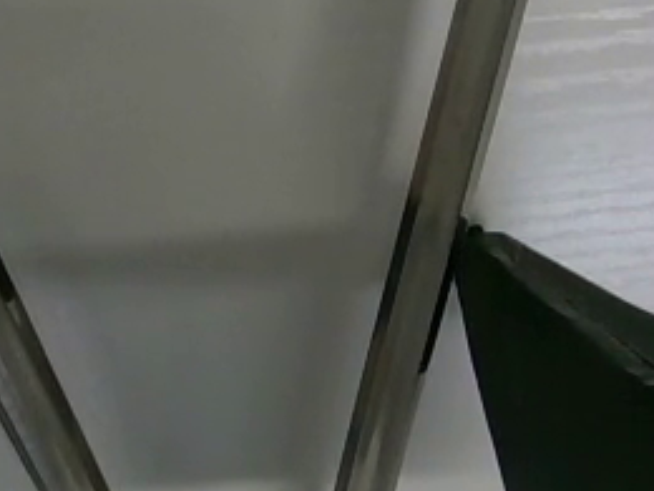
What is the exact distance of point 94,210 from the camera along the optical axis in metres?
0.14

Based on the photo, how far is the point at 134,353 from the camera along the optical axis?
157mm

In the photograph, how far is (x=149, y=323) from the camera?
0.15 m

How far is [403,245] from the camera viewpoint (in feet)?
0.49

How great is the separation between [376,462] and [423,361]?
0.02 m

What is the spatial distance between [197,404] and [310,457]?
0.02 metres

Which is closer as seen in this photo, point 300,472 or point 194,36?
point 194,36

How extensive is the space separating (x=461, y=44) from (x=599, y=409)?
0.185ft

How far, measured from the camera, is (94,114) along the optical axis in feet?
0.45

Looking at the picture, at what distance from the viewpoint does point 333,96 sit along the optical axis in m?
0.14

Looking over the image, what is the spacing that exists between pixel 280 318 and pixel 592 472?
0.06 metres

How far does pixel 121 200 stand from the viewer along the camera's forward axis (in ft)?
0.47

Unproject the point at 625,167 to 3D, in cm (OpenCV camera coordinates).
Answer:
(4.3, -1.2, 14.8)

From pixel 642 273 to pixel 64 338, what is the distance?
9.0cm

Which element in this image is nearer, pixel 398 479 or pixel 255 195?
pixel 255 195

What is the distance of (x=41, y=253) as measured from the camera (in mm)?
147

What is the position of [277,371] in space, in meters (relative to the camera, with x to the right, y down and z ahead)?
(-0.008, 0.020, 0.161)

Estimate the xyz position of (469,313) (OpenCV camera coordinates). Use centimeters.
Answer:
(2.0, 1.0, 14.9)

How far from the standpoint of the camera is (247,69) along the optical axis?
0.445 ft

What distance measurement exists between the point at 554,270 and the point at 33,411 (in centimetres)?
8.5
